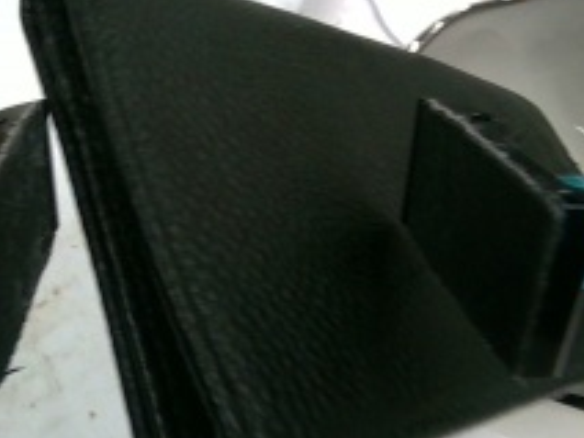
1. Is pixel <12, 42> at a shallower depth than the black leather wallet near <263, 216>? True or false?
False.
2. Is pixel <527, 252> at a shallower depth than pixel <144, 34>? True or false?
True.
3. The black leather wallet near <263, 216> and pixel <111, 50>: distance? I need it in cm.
3.8 cm.
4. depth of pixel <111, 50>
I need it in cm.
9.6 cm.
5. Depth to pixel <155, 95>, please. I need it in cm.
9.6 cm.
